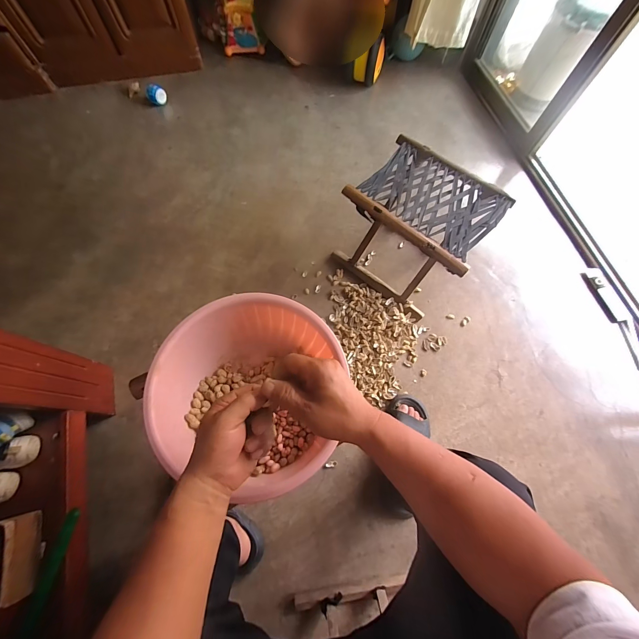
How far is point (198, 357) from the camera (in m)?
0.440
